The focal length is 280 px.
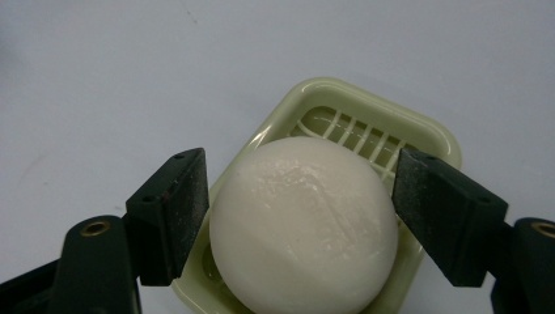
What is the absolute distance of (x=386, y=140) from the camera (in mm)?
142

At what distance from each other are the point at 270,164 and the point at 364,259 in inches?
1.74

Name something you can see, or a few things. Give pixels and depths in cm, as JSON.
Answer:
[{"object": "pale green slotted plastic dish", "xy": [419, 131], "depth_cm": 12.9}, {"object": "round white soap-like ball", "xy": [304, 226], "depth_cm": 9.1}]

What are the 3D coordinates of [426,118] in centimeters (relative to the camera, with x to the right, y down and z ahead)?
(6.8, -1.8, 12.9)

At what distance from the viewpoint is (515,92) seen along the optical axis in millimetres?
170

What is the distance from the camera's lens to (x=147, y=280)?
70mm

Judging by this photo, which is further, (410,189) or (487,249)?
(410,189)

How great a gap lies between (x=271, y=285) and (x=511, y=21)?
0.24m

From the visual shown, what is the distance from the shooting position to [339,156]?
0.335ft

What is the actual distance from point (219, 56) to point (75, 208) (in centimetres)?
13.4

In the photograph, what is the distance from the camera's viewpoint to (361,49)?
7.77 inches

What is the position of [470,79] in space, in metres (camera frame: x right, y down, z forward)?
(0.122, -0.049, 0.177)

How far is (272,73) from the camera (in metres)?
0.20

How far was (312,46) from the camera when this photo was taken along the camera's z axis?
7.99 inches

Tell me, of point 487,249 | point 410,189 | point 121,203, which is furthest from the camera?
point 121,203

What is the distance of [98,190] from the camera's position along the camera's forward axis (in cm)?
16.6

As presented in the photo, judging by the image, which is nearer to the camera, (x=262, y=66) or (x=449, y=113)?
(x=449, y=113)

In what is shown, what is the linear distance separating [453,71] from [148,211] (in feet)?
0.64
